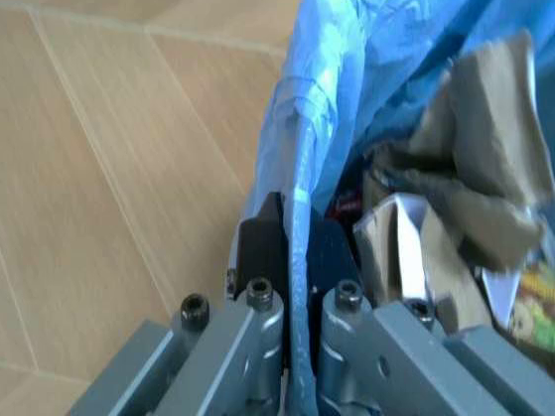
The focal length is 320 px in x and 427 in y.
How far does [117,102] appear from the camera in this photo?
1.468 feet

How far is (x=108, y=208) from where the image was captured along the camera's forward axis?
1.291ft

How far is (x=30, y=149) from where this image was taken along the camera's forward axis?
1.345ft

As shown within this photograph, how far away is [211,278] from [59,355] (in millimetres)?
176

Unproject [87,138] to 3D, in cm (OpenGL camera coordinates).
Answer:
(-26.0, 7.1, -42.4)

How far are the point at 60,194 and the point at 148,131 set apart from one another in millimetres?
127

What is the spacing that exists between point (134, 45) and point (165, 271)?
0.285 meters

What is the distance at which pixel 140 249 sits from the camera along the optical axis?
14.99 inches

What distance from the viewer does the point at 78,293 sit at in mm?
356

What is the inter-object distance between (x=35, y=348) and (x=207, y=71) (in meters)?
0.346

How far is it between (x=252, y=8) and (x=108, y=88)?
0.250m

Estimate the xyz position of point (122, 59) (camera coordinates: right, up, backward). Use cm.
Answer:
(-23.6, 17.0, -47.5)

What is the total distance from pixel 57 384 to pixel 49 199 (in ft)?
0.567

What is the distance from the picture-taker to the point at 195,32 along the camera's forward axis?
0.506 meters

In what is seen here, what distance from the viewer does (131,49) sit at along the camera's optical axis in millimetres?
484

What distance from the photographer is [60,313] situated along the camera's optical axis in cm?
34.7

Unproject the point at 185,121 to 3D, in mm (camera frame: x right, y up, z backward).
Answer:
(-131, 91, -448)

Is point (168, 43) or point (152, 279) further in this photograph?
point (168, 43)

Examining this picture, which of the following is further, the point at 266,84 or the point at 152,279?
the point at 266,84

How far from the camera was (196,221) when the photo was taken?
1.311 ft
